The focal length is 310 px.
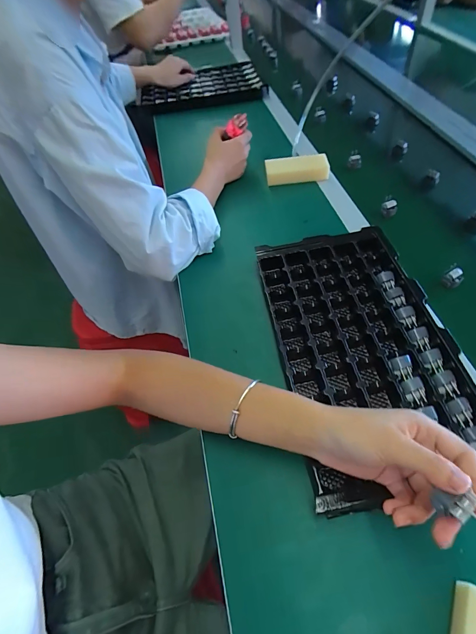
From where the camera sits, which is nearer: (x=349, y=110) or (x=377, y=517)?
(x=377, y=517)

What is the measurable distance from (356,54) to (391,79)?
0.155m

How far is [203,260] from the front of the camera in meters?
0.527

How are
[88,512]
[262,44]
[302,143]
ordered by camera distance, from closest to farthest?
[88,512] < [302,143] < [262,44]

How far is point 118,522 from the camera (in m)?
0.424

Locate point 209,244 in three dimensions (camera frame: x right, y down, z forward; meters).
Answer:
(-0.042, -0.115, 0.520)

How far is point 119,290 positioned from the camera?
2.431ft

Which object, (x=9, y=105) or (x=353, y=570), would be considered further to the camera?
(x=9, y=105)

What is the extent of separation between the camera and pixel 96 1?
94.9 centimetres

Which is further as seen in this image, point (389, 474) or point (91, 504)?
point (91, 504)

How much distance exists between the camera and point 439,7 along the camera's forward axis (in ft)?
3.870

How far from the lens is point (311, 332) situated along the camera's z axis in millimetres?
397

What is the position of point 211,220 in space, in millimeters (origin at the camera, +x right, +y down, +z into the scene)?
(-39, -151, 510)

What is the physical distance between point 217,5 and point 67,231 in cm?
141.5

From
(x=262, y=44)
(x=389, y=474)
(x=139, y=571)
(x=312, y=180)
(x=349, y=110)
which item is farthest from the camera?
(x=262, y=44)

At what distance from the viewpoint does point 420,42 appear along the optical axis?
1121 mm

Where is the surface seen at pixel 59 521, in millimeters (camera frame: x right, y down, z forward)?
(-207, 241, 379)

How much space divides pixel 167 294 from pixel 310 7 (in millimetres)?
1996

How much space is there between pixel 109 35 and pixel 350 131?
0.843m

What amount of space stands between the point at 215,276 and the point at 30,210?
34.5cm

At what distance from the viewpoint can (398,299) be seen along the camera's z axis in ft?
1.318

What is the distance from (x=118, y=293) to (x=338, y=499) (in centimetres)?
63.6

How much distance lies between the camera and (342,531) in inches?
10.98
